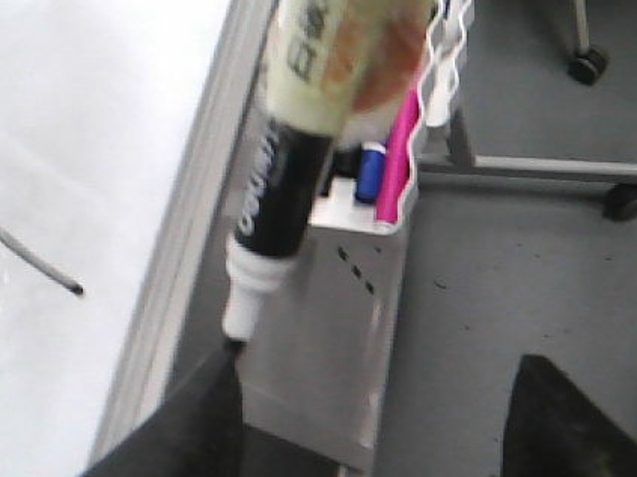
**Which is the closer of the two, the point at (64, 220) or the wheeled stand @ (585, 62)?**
point at (64, 220)

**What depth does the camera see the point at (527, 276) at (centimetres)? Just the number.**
108.5

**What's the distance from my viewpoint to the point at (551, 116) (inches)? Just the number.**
46.1

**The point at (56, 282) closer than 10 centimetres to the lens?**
No.

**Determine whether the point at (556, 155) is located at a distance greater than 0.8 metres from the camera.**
Yes.

